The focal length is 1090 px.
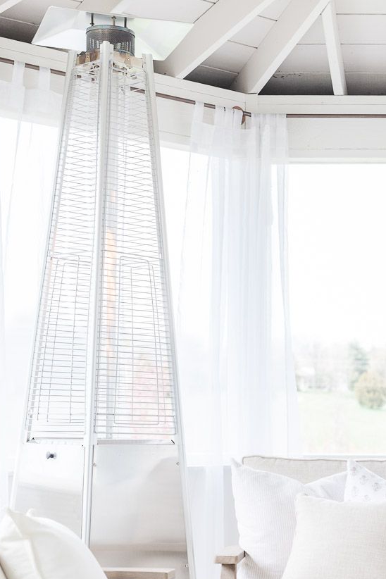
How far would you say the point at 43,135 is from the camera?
4540 millimetres

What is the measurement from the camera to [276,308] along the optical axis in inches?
202

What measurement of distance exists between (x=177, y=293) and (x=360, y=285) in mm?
998

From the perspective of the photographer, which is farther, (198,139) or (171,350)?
(198,139)

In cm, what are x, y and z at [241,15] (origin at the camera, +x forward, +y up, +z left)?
(464, 113, -21)

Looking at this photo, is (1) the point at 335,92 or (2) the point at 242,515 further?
(1) the point at 335,92

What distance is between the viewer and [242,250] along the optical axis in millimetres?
5130

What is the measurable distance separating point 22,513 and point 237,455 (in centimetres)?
234

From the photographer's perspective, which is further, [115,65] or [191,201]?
[191,201]

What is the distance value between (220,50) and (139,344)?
1.56 metres

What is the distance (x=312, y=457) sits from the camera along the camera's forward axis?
426 cm

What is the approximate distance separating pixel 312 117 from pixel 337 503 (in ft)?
8.02

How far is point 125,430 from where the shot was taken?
432 centimetres

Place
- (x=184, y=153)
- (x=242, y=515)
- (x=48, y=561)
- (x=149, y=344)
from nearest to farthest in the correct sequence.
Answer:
(x=48, y=561)
(x=242, y=515)
(x=149, y=344)
(x=184, y=153)

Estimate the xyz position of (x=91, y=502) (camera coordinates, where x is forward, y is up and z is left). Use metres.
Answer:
(3.95, -0.78, 0.37)

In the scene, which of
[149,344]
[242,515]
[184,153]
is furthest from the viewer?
[184,153]

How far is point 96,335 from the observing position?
13.3 ft

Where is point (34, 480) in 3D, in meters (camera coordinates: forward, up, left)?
(3.96, -0.70, 0.58)

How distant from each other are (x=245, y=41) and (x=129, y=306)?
4.98 feet

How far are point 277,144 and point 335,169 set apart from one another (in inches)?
15.5

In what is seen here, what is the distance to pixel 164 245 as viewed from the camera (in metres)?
4.24

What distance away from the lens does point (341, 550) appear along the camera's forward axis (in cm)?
338

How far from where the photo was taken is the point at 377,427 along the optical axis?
532 cm
